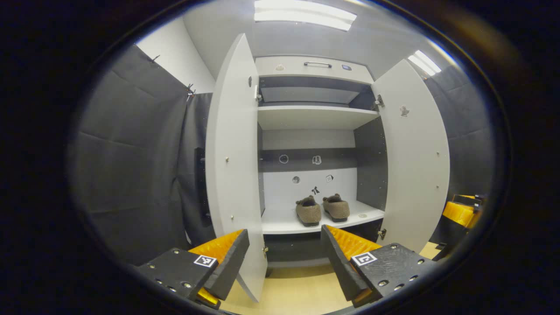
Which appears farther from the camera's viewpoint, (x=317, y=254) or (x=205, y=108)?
(x=205, y=108)

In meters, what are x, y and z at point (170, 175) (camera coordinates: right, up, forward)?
(-0.845, -0.135, 0.816)

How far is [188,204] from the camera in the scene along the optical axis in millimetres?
875

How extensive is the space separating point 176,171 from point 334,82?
4.034 ft

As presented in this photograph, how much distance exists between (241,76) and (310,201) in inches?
21.17

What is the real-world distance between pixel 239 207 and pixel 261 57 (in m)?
0.66

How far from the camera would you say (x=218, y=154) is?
16.4cm

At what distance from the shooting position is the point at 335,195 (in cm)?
55.6

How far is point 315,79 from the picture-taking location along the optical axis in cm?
46.1

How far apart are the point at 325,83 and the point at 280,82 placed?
0.19m

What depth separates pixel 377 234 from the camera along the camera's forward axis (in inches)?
16.41

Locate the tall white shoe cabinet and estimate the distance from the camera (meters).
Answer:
[313,65], 0.447 meters

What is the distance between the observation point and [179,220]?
78.8cm

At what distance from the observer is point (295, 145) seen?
0.69 meters

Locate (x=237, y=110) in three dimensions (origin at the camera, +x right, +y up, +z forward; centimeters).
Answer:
(-8.4, 10.6, 24.1)

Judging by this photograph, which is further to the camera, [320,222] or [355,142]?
[355,142]

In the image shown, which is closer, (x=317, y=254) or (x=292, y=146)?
(x=317, y=254)

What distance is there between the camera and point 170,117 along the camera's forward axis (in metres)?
0.82
